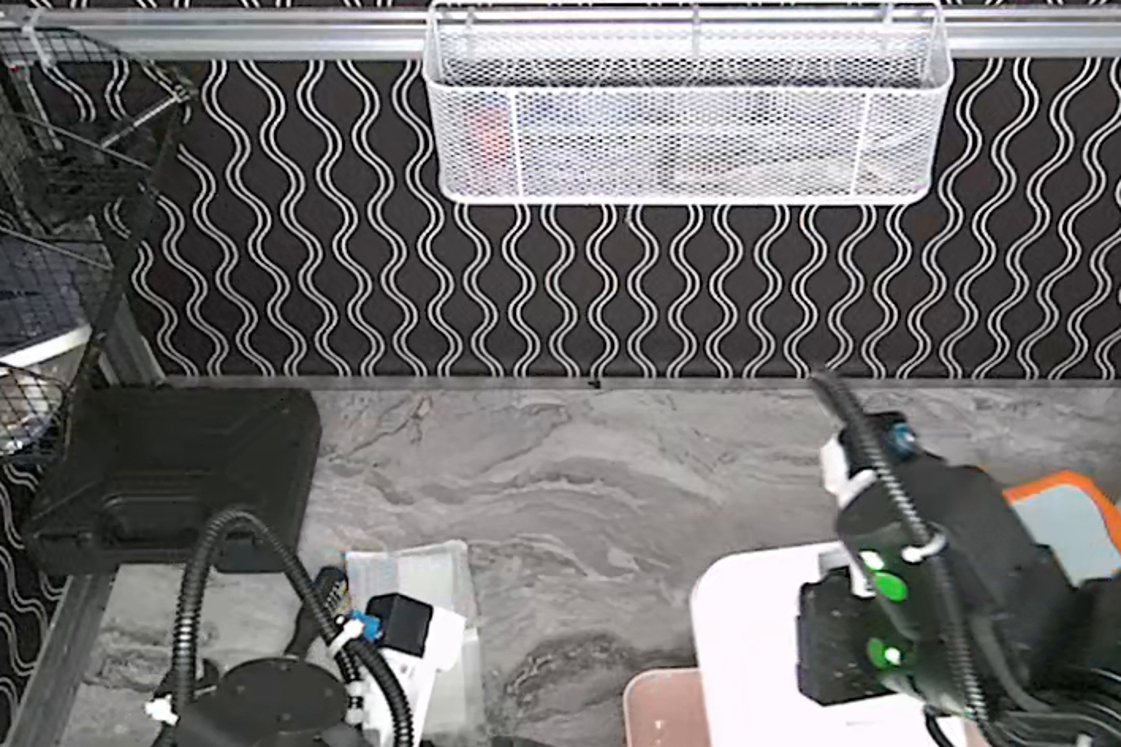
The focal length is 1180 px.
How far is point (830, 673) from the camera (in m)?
0.605
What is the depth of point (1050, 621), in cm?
50.2
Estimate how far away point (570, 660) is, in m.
1.024
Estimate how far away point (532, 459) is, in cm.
116.6
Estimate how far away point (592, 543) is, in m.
1.108
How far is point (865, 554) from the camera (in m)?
0.502
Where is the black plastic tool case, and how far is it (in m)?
(231, 472), 1.093 m
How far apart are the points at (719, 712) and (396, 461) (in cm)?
59.1
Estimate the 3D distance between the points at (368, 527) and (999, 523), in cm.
75.1
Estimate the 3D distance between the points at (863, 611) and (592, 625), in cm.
47.6
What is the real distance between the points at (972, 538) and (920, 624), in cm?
4.9
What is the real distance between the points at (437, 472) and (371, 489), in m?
0.066
